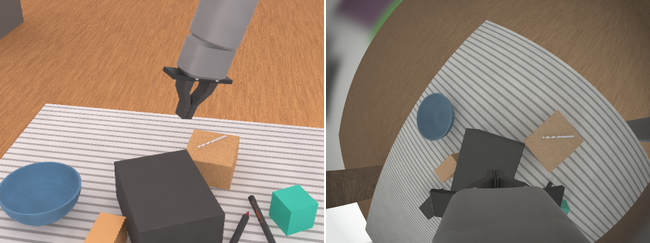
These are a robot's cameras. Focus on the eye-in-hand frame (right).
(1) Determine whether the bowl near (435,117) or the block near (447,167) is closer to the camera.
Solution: block
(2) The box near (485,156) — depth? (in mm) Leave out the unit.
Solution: 227
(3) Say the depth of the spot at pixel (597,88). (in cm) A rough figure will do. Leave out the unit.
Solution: 76
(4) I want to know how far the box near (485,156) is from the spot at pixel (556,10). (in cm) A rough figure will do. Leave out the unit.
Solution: 151
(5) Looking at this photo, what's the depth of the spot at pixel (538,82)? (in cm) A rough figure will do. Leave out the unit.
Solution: 27
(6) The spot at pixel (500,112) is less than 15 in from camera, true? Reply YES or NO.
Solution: YES
